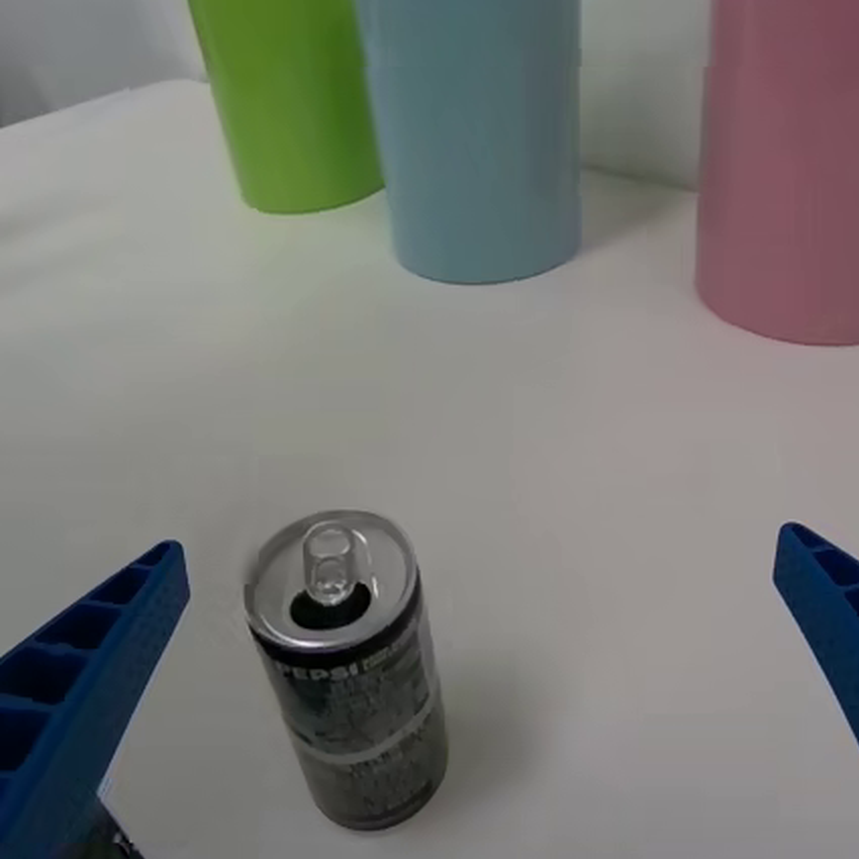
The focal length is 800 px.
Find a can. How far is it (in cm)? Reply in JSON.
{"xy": [350, 670], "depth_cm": 22.0}
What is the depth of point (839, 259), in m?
0.465
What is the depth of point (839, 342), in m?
0.492
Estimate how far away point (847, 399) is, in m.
0.450
